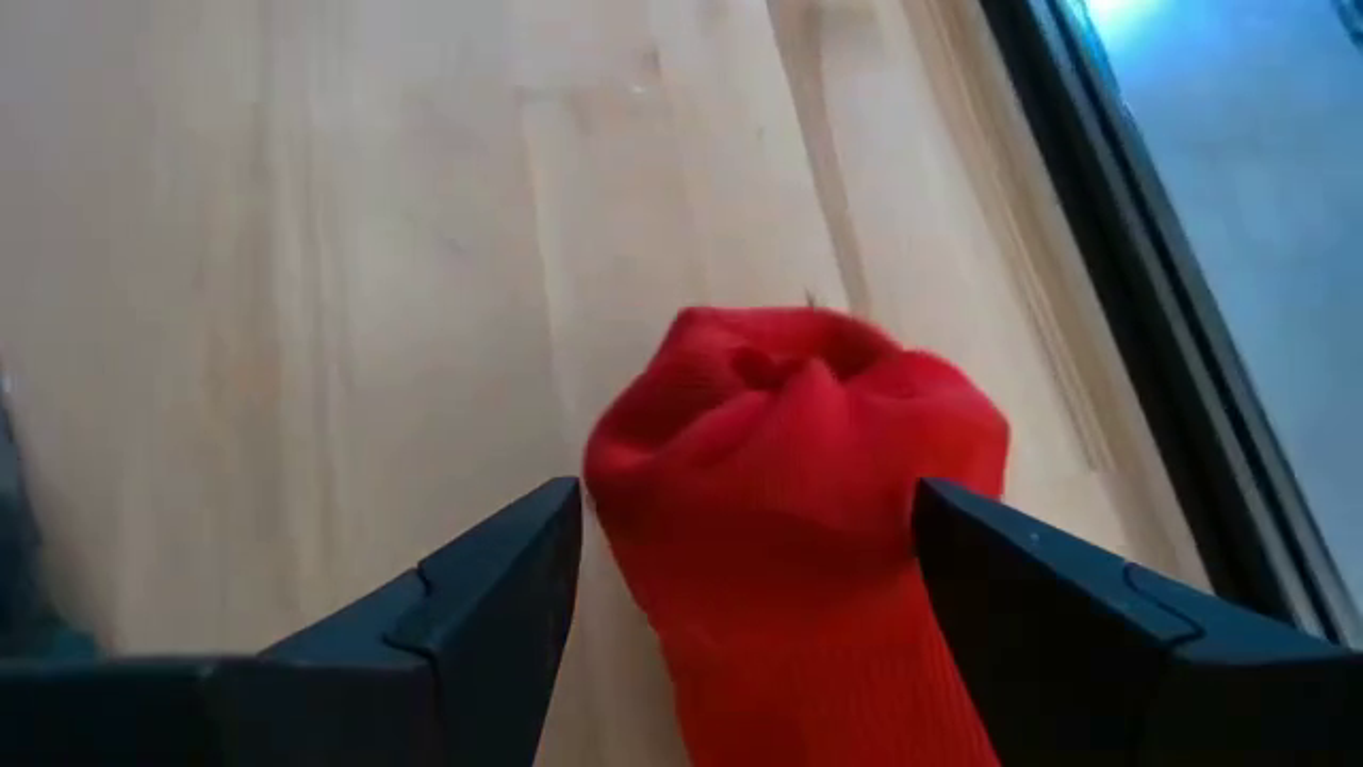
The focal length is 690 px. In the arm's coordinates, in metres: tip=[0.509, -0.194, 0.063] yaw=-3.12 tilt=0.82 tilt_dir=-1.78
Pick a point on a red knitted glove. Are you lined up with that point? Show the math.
Red knitted glove: at (763, 446)
Going straight down, the gripper lands at: (761, 498)
Gap right in the image ≈ -0.005 m
Gap up in the image ≈ 0.003 m
Image right, in the arm's axes = (cos(yaw), sin(yaw)) = (cos(-3.12), sin(-3.12)) = (-1.000, -0.022)
Image up, in the arm's axes = (-sin(yaw), cos(yaw)) = (0.022, -1.000)
Move = gap right × image right + gap up × image up = -0.005 × (-1.000, -0.022) + 0.003 × (0.022, -1.000) = (0.005, -0.003) m
Target = tip + move = (0.509, -0.194) + (0.005, -0.003) = (0.514, -0.197) m
Length of the move = √(0.005² + (-0.003)²) = 0.006 m
Lined up (within 0.02 m)? 0.006 < 0.02, so yes
